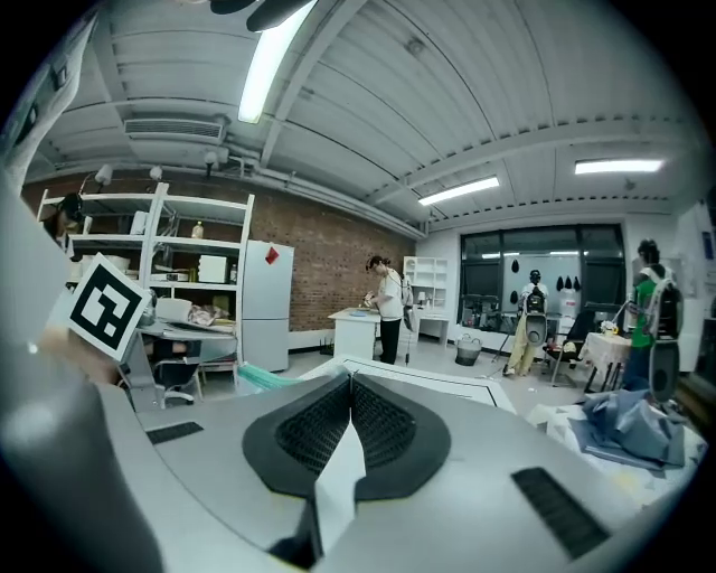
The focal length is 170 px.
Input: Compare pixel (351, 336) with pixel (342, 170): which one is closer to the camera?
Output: pixel (351, 336)
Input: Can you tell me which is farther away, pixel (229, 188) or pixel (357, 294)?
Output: pixel (357, 294)
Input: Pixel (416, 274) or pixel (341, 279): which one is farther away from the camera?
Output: pixel (416, 274)
